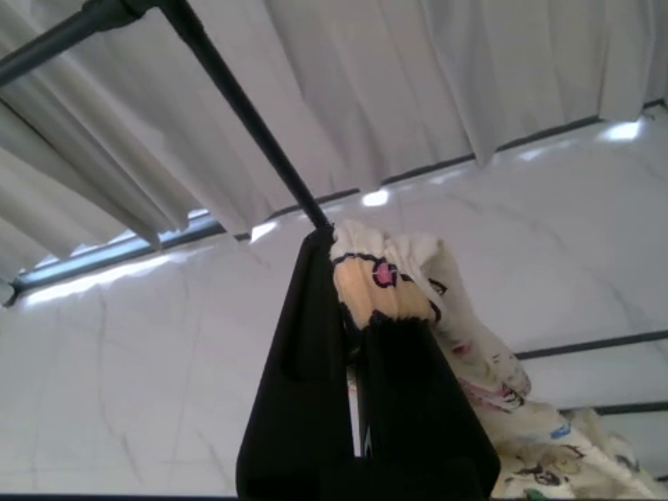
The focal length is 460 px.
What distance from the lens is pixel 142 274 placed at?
192.4 cm

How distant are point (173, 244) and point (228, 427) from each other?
2.862ft

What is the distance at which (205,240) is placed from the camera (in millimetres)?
1882

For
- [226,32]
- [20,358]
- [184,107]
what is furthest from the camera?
[20,358]

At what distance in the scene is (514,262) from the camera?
4.371 feet

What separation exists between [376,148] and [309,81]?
1.150 feet

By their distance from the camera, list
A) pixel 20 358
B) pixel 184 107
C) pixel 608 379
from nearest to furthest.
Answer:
pixel 608 379 < pixel 184 107 < pixel 20 358

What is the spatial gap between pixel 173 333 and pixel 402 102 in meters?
1.165

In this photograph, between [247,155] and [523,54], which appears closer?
[523,54]

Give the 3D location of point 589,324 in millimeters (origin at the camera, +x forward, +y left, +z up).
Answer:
(1164, -633, -186)

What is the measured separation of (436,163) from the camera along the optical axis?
1610 mm

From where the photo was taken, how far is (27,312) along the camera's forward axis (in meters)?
2.107

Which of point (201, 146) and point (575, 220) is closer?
point (575, 220)

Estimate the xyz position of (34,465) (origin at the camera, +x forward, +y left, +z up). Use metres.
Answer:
(1.585, 1.117, -0.803)

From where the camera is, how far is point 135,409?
155.2cm

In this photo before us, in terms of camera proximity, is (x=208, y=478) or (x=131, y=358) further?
(x=131, y=358)

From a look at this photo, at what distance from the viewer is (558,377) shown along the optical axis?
112.2cm

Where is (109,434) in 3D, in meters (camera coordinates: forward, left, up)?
(1.535, 0.797, -0.655)

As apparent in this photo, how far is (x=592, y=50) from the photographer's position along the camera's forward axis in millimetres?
1321

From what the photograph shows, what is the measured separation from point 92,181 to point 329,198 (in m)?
0.879

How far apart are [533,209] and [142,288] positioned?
152.3cm

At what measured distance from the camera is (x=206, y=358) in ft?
5.116

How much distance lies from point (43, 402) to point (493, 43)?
2074mm
